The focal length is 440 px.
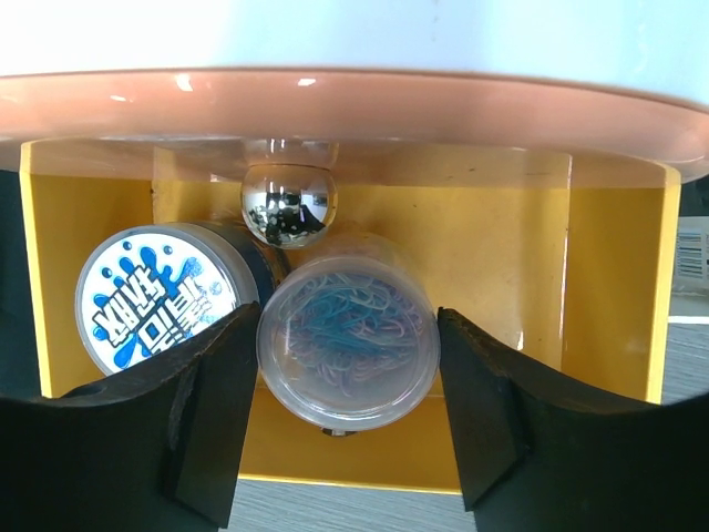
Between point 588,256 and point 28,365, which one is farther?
point 28,365

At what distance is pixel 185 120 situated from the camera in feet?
0.209

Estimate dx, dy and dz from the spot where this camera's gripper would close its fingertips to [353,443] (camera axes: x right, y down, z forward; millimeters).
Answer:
(2, 51, 17)

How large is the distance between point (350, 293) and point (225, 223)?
89mm

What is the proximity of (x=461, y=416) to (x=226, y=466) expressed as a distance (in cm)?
5.9

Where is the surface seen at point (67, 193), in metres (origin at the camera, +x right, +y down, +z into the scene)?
(-0.111, -0.028, 0.165)

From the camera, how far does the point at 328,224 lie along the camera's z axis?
0.328 ft

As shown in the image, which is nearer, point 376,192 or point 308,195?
point 308,195

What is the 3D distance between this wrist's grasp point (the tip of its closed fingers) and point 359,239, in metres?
0.035

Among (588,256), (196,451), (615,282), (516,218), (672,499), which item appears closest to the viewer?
(672,499)

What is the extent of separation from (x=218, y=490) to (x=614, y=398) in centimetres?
8.5

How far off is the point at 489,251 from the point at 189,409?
158 millimetres

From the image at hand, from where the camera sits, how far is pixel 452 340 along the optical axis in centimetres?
12.1

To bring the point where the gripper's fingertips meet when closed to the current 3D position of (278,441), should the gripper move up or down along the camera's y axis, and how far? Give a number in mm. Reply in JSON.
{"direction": "down", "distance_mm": 51}

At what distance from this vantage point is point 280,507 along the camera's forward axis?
1.137 ft

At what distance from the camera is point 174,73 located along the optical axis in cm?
5.6

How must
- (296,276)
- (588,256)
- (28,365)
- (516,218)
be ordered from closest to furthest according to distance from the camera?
(296,276) < (588,256) < (516,218) < (28,365)

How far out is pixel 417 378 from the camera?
0.132m

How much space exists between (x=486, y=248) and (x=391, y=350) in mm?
93

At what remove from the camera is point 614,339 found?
6.15 inches

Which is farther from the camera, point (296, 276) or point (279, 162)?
point (296, 276)

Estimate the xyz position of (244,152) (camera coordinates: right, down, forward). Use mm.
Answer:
(-21, -22, 83)

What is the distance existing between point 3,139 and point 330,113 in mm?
63

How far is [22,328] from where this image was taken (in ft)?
1.114

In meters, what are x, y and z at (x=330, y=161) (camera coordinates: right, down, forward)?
(-0.005, -0.021, 0.089)

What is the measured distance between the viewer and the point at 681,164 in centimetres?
8.6

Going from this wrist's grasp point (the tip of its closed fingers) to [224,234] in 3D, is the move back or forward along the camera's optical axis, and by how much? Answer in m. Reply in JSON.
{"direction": "forward", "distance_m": 0.021}
